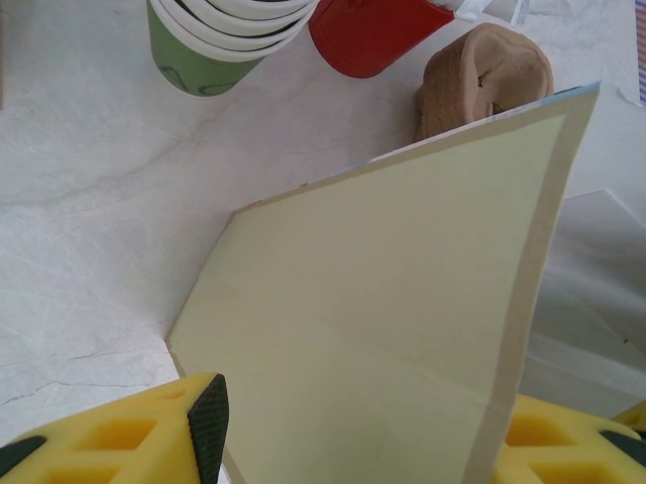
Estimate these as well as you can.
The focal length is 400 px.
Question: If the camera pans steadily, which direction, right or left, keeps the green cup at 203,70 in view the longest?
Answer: left

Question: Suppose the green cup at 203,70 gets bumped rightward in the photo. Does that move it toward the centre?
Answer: yes

